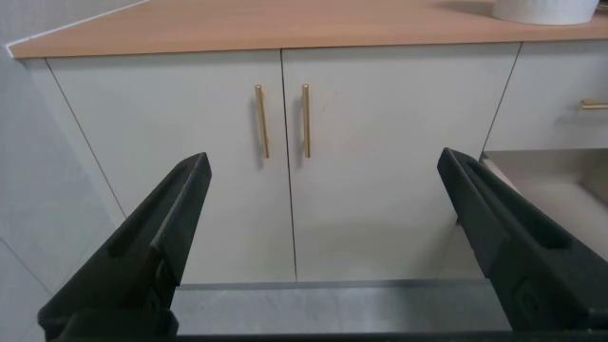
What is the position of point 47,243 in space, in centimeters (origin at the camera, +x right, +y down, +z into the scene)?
(-47.3, 12.7, 57.1)

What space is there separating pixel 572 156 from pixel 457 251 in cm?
36.3

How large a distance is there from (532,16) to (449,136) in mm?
229

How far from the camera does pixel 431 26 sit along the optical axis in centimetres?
52.9

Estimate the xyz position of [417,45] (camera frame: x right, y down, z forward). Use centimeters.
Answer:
(18.7, -21.2, 50.3)

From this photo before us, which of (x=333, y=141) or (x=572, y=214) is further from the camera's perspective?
(x=572, y=214)

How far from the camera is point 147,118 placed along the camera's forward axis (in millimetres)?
581

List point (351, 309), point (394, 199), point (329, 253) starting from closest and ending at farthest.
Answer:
point (394, 199)
point (329, 253)
point (351, 309)

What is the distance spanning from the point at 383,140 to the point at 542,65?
29.3cm

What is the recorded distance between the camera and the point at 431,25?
53.6 cm

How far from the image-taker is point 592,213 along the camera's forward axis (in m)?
0.719

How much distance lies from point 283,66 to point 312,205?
0.325m

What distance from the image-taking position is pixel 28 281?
54.0 centimetres

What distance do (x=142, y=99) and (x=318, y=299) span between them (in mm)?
738

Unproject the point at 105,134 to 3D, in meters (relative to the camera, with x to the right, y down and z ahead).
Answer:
(-0.383, -0.079, 0.602)

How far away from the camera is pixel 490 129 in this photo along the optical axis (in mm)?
603

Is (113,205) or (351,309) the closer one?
(113,205)

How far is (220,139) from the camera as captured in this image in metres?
0.608

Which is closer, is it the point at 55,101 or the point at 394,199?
the point at 55,101

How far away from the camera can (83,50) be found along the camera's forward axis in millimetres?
503

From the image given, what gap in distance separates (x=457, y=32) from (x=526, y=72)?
0.159m

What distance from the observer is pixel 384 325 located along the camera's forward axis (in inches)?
35.17

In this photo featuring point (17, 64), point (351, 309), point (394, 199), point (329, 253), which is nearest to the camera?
point (17, 64)
